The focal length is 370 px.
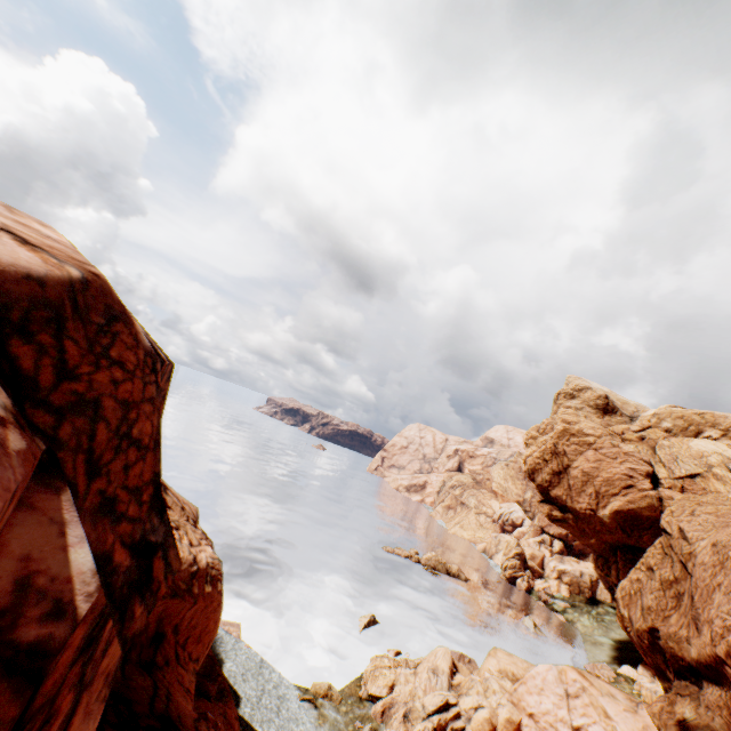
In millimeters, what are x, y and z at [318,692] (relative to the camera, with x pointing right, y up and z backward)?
(-3917, -27041, -30203)

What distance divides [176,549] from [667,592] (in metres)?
28.7

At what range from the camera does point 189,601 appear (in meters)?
11.7

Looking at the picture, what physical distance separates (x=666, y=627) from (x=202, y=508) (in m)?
58.1

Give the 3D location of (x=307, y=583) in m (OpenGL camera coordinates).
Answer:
(-7.52, -28.35, -47.62)

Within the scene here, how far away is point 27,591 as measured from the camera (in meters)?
3.04

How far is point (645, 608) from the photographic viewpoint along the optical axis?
22.8 m

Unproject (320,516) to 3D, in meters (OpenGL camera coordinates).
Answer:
(-9.37, -31.42, -75.88)

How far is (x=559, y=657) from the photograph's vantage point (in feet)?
172

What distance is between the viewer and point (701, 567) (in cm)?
1986

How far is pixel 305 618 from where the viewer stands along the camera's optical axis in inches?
1576

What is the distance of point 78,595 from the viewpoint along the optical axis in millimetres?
3307

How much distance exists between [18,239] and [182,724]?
36.6 feet

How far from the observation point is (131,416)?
226 inches

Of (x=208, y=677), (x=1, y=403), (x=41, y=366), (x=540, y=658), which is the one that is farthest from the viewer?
(x=540, y=658)

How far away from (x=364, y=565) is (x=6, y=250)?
212 feet

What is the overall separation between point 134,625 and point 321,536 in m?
66.6

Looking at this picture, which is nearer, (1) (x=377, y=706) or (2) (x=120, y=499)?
(2) (x=120, y=499)

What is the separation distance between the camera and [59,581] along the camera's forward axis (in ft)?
10.7

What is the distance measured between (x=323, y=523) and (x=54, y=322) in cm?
7488

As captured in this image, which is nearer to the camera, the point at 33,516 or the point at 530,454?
the point at 33,516

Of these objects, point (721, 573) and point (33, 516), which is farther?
point (721, 573)

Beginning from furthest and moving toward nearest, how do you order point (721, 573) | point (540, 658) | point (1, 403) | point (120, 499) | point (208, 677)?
point (540, 658) > point (208, 677) > point (721, 573) > point (120, 499) > point (1, 403)
